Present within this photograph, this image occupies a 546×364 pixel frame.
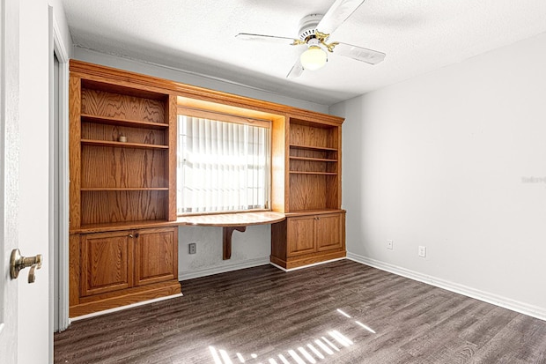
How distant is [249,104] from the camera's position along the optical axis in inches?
130

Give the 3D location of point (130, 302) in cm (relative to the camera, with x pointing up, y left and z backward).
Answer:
(-113, 134, -248)

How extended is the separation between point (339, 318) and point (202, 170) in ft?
7.32

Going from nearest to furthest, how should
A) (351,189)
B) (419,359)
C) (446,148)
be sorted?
(419,359)
(446,148)
(351,189)

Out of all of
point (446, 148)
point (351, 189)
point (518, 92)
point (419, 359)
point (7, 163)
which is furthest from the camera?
point (351, 189)

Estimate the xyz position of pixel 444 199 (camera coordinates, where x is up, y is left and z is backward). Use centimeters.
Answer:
(-20, -197, -305)

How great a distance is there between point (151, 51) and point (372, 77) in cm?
260

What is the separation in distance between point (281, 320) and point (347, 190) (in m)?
2.49

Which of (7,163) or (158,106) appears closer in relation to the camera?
(7,163)

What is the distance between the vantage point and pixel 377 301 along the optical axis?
104 inches

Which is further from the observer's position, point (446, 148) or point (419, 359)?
point (446, 148)

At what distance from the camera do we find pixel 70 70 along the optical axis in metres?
2.25

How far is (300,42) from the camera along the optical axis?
213cm

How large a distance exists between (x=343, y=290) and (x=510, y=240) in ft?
5.51

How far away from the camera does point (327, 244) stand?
12.9 feet

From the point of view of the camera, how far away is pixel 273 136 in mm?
3902

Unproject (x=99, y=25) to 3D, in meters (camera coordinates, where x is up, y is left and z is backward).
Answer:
(1.34, 1.48, -2.24)

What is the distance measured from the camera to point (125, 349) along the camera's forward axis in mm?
1867

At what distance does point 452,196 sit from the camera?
298 centimetres

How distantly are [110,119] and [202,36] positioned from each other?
3.87 feet

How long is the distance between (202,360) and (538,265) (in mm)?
2959

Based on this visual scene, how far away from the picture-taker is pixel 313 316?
2353 millimetres

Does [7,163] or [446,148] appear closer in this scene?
[7,163]
